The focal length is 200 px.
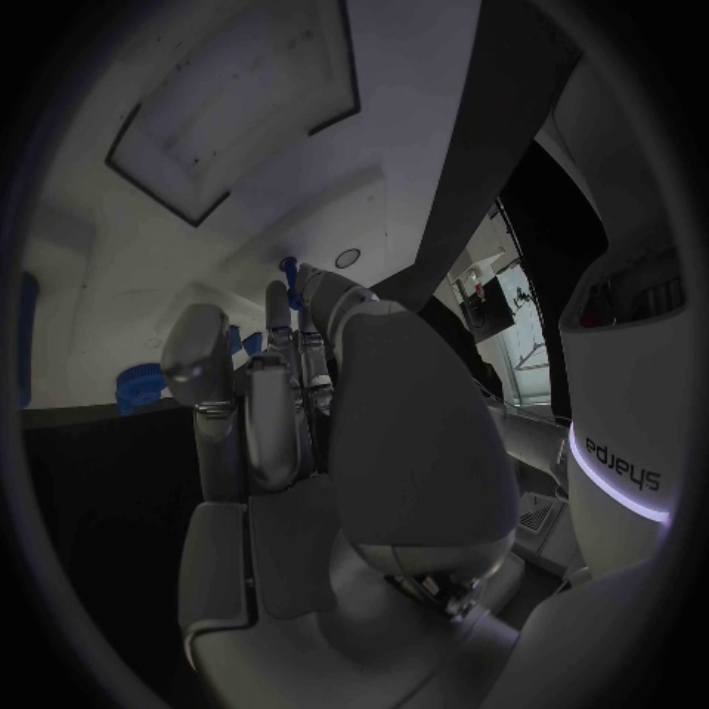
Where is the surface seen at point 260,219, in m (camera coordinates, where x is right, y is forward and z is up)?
(-0.047, 0.089, 0.057)

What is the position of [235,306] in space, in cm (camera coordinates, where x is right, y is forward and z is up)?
(-9.0, 13.9, 3.0)

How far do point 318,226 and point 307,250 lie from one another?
18mm

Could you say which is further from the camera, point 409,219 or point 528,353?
point 528,353

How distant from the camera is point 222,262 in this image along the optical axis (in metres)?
0.10

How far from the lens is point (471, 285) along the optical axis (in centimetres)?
147.2

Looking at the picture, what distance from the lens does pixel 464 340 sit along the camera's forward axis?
1.32 m

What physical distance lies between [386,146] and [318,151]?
0.123 ft

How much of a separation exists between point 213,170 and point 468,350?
1555 mm

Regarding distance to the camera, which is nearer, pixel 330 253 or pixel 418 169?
pixel 418 169

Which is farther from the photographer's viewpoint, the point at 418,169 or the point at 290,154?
the point at 418,169

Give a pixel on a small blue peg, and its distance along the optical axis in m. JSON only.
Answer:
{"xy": [291, 272], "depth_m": 0.126}

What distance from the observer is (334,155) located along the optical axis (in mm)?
76

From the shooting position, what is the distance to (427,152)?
3.63 inches

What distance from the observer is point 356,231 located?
5.03 inches

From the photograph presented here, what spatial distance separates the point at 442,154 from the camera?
0.315ft

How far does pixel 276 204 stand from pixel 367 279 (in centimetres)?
14.1

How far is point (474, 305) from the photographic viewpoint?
1528mm
